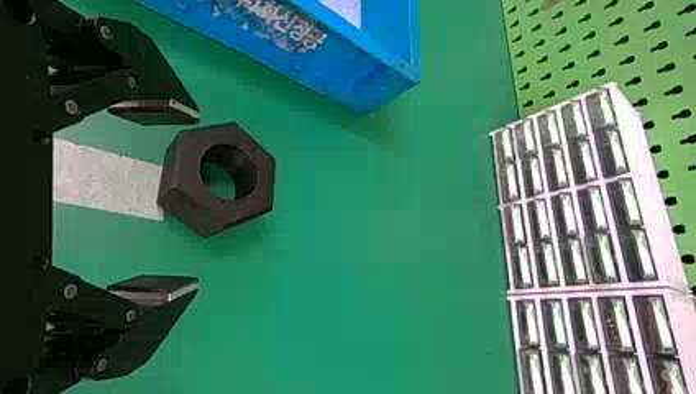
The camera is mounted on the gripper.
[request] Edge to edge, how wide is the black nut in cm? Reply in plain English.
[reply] It's about 9.3 cm across.
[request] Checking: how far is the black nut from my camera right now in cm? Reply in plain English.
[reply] Around 30.4 cm.
